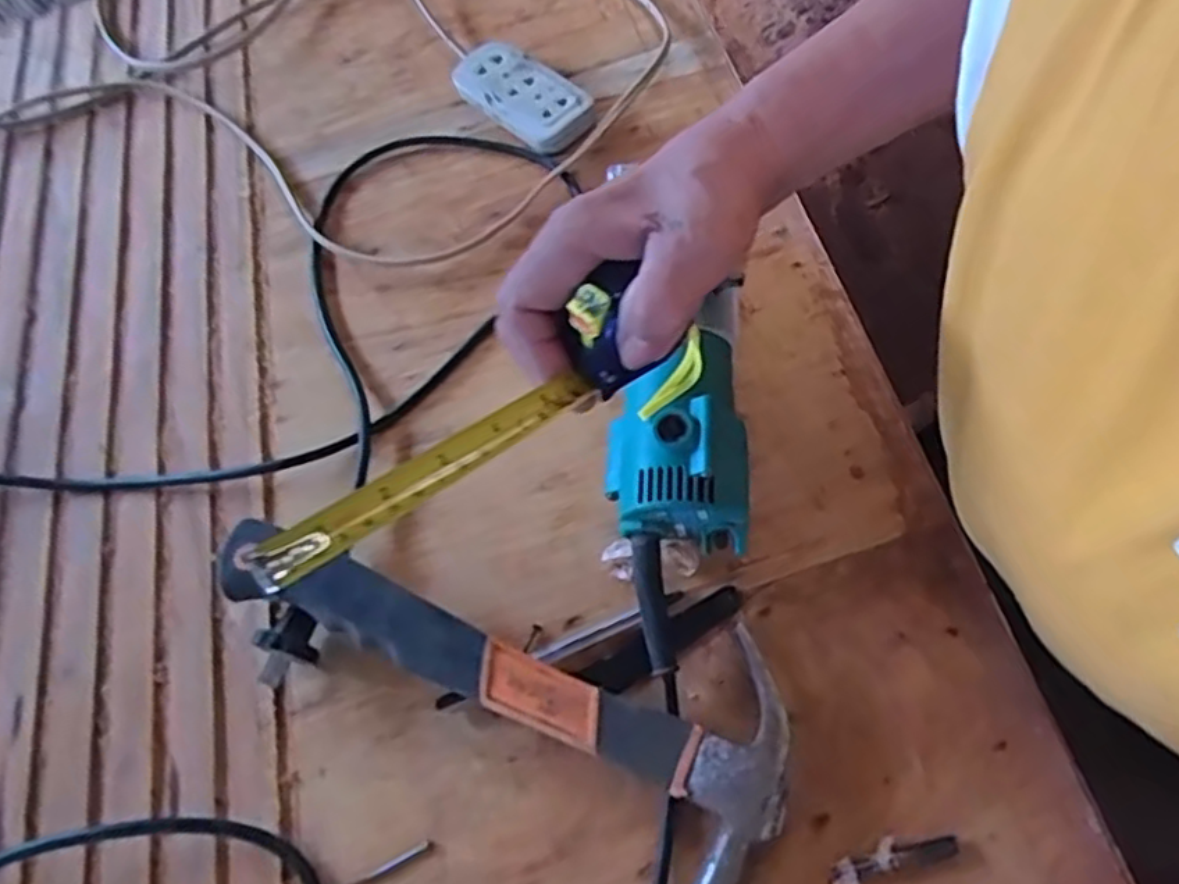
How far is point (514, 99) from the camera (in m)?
0.650
